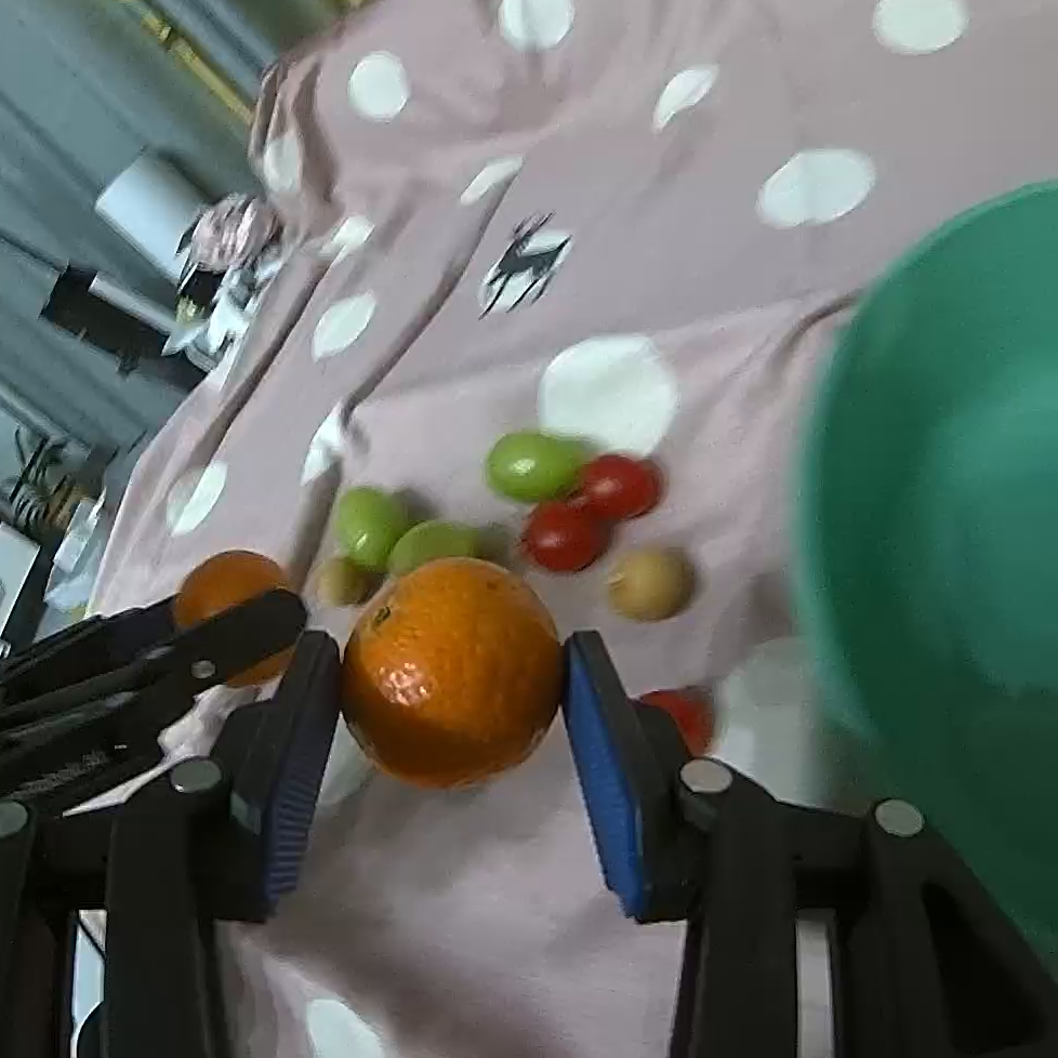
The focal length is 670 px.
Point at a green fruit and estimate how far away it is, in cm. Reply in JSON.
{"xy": [533, 466], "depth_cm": 28.2}
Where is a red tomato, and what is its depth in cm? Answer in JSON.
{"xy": [623, 486], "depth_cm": 25.3}
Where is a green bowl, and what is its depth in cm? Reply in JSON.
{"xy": [1007, 691], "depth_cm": 13.1}
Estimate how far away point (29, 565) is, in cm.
190.7
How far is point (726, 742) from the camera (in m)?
0.178
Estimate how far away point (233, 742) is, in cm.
8.5
